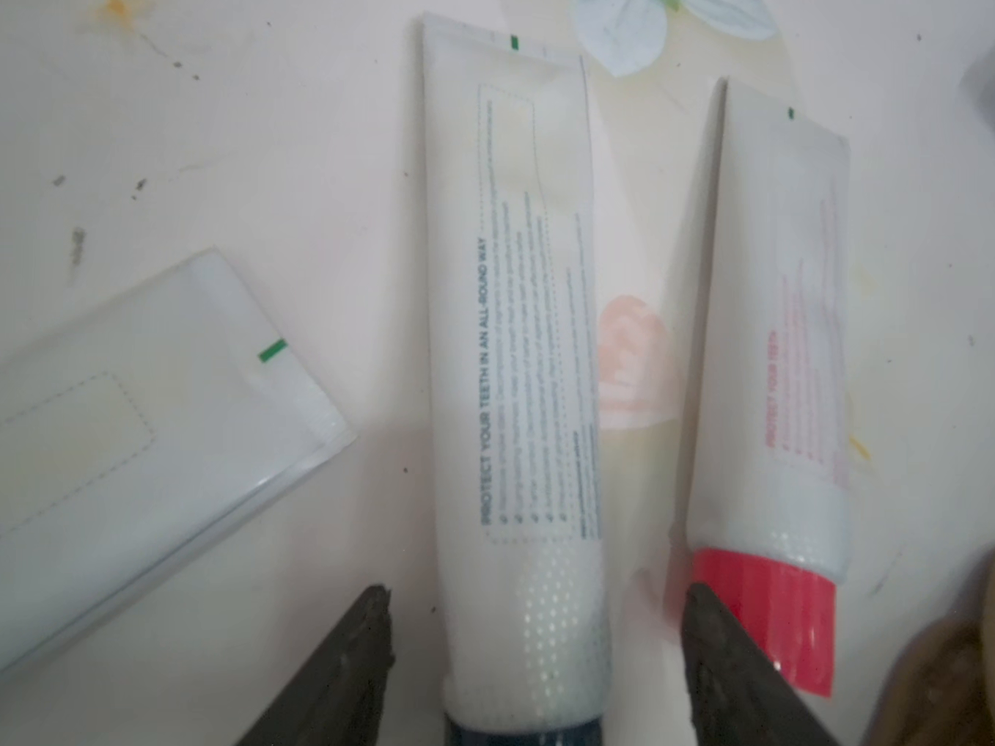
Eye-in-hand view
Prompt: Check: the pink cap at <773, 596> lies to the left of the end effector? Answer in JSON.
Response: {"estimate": false}

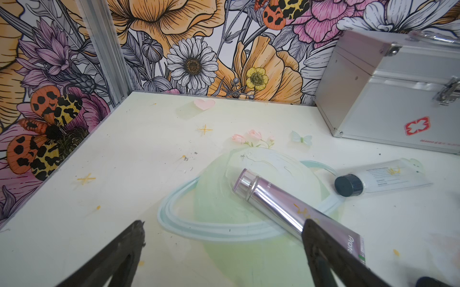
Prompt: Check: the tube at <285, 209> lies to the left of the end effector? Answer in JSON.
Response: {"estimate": false}

